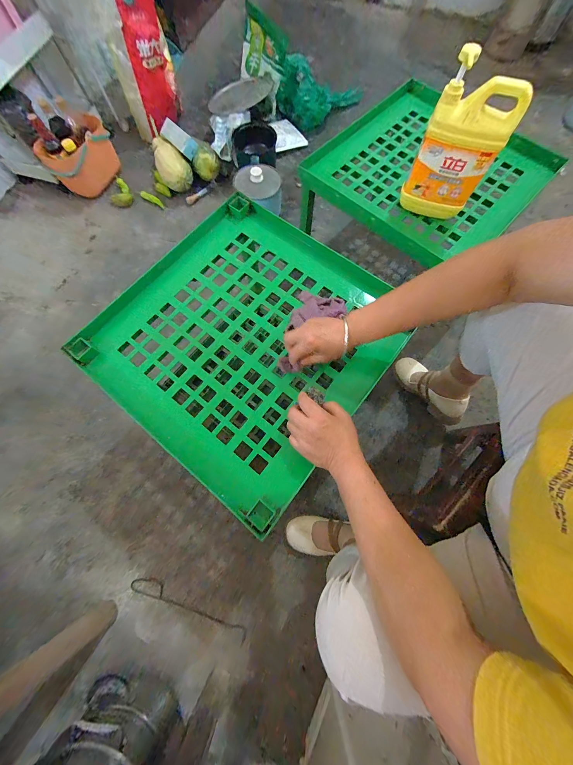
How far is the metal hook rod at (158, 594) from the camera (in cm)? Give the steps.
Edge pixels: (132, 580), (246, 633)
Physical span ≈ 33.4 cm
Apparent span = √((246 - 132)² + (633 - 580)²) = 126 px
Focal length ≈ 260 px
Distance = focal length · physical span / apparent span = 260 · 33.4 / 126 = 68.9 cm
